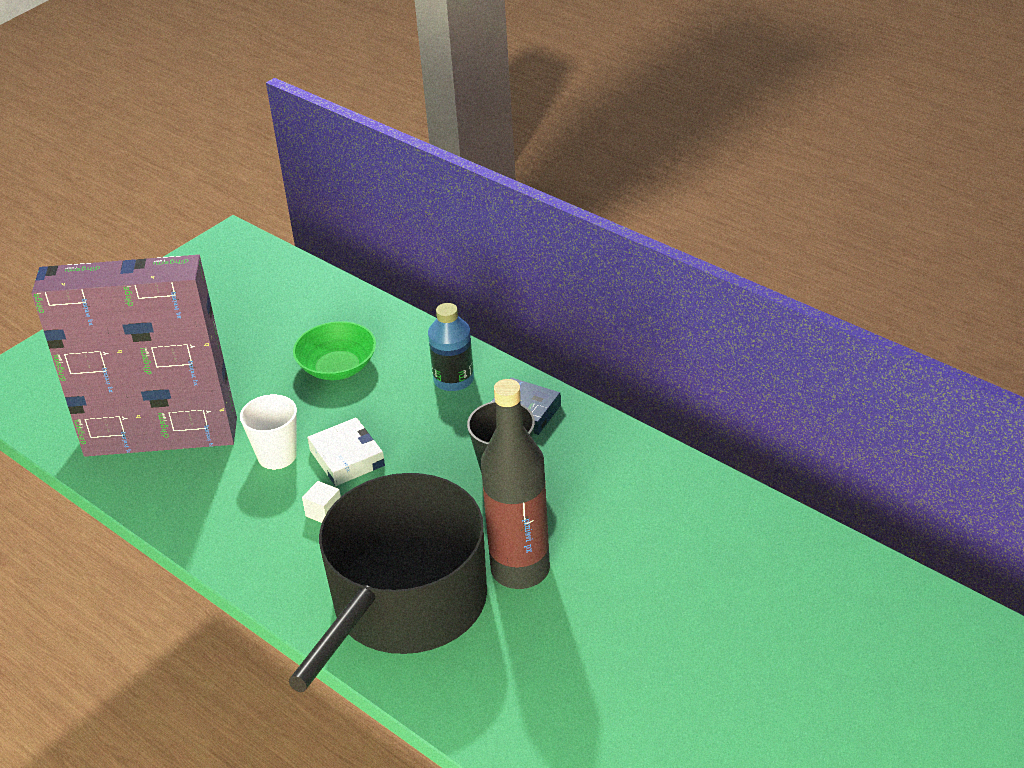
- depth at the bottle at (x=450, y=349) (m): 2.17
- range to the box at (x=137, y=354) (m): 2.04
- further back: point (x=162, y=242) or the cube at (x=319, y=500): point (x=162, y=242)
